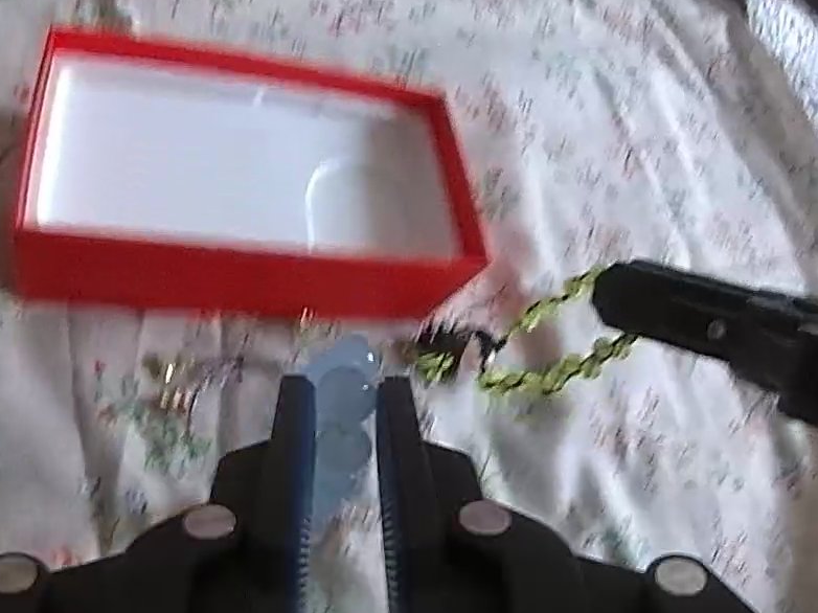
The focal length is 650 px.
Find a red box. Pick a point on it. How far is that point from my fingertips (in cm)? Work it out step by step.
Where the fingertips would meet: at (340, 405), depth: about 13.1 cm
Red box: at (167, 169), depth: about 24.0 cm
Ahead = object depth - fingertip depth = 24.0 - 13.1 = 10.9 cm
Right of the fingertips: about -6.6 cm
Down from the fingertips: about -6.1 cm
Distance = sqrt(ahead^2 + right^2 + down^2) = sqrt(10.9^2 + (-6.6)^2 + (-6.1)^2) = 14.1 cm
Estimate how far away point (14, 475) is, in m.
0.19
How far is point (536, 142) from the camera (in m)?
0.39
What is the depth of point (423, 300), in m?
0.27
